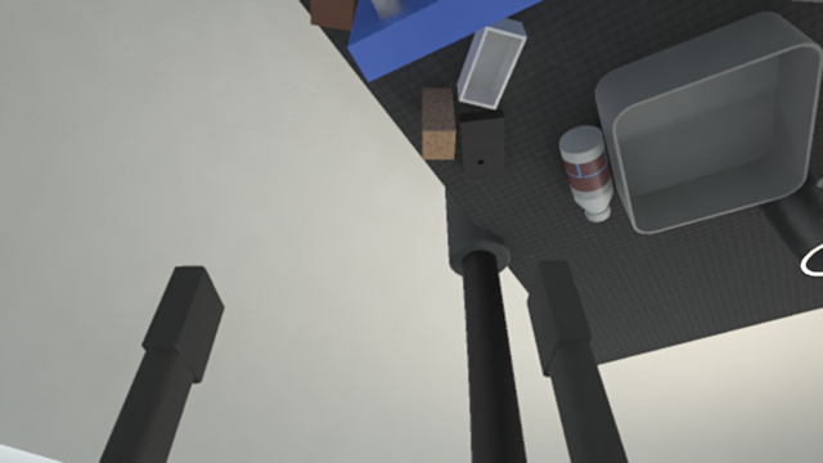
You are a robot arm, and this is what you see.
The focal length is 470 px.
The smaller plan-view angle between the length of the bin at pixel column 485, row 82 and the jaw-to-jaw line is 76°.
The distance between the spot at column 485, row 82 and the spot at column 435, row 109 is 6.9 cm.
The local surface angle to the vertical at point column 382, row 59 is 90°.
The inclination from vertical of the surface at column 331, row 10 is 90°.
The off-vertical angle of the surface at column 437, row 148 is 90°.
